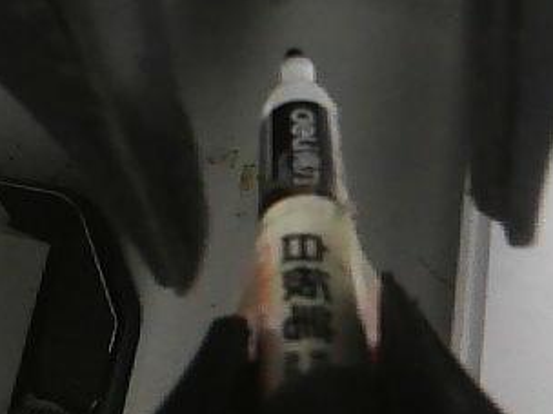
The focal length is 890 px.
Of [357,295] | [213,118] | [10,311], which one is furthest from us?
[213,118]

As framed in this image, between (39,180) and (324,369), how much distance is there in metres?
1.045

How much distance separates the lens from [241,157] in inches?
45.55

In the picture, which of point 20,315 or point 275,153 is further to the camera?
point 20,315

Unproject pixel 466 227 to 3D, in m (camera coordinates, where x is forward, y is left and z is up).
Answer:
(0.449, -0.095, -0.010)

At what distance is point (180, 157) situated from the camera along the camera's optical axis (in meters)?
0.144

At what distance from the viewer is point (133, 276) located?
41.94 inches

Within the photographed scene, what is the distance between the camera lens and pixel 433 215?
114.6 centimetres

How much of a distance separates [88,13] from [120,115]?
17mm

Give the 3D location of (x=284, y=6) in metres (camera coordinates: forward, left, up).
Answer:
(1.212, -0.011, 0.276)

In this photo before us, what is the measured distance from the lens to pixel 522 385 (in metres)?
0.399

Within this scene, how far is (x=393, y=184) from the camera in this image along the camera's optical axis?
1.154 metres

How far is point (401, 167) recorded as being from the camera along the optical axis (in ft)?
3.804

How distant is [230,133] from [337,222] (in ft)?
3.390

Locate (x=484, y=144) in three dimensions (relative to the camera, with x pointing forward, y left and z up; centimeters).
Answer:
(14.1, -3.3, 1.0)

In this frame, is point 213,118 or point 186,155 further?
point 213,118

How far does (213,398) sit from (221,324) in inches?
0.91

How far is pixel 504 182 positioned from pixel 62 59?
0.225 feet

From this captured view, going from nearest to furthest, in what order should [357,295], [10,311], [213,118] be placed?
[357,295]
[10,311]
[213,118]

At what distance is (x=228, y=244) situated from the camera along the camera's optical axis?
3.695ft

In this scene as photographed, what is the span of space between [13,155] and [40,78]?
40.72 inches

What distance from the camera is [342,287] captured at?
4.88 inches

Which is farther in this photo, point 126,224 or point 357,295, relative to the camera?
point 126,224
